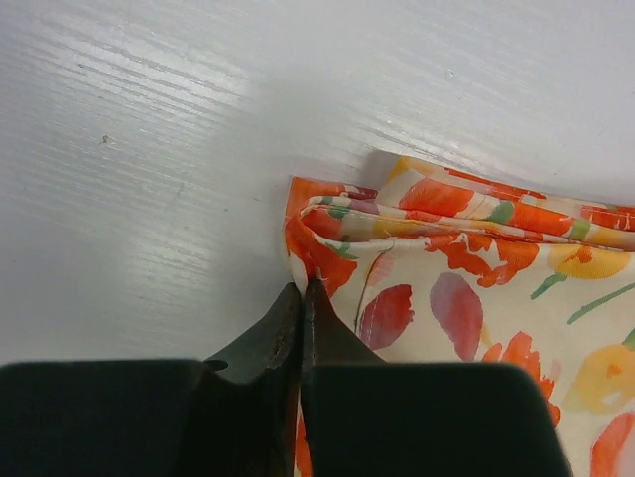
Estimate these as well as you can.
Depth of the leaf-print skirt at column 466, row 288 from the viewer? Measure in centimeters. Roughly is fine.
15 centimeters.
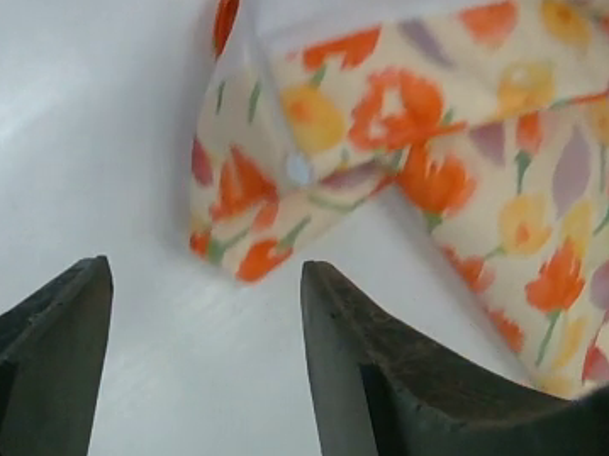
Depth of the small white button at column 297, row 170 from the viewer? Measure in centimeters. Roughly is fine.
24 centimeters.
